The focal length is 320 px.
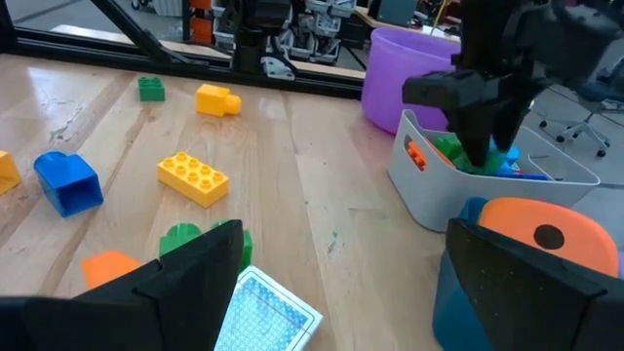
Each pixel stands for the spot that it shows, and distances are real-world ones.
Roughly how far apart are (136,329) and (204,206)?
0.251 m

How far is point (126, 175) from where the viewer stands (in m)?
0.311

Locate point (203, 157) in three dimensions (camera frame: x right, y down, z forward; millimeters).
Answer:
(-126, -22, 361)

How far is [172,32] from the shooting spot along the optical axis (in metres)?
2.568

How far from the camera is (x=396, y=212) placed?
13.87 inches

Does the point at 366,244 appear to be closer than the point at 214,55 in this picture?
Yes

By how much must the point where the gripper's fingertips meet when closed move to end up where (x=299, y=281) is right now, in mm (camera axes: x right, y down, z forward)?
(-21, 66, 145)

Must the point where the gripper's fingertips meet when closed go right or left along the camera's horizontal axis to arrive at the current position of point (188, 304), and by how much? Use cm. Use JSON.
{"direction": "left", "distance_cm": 3.8}

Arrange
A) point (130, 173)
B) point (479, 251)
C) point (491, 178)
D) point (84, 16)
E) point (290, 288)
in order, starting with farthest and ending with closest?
1. point (84, 16)
2. point (130, 173)
3. point (491, 178)
4. point (290, 288)
5. point (479, 251)

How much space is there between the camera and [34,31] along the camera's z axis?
49.2 centimetres

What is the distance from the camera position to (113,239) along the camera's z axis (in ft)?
0.818

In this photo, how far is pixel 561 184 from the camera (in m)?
0.313

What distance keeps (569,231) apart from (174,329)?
24.1 centimetres

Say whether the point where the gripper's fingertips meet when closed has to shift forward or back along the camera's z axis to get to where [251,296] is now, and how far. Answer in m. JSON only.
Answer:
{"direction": "forward", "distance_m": 0.106}

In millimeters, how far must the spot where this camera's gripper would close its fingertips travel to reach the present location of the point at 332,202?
235

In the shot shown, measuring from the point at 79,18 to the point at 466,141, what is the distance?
366.7 cm

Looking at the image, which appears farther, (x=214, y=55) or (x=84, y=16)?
(x=84, y=16)

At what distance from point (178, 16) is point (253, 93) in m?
2.324

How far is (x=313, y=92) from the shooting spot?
580mm

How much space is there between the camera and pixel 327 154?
16.58 inches

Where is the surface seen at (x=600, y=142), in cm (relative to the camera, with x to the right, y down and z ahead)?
(283.2, -33.3, 308.6)

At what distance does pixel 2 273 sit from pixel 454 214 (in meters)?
0.366

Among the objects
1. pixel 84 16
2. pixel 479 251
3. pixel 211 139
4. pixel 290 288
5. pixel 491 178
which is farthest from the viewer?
pixel 84 16

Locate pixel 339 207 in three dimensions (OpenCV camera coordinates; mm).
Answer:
(28, 33, 339)

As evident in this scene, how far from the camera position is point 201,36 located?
2389mm

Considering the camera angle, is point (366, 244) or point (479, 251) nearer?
point (479, 251)

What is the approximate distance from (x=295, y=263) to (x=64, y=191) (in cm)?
19.3
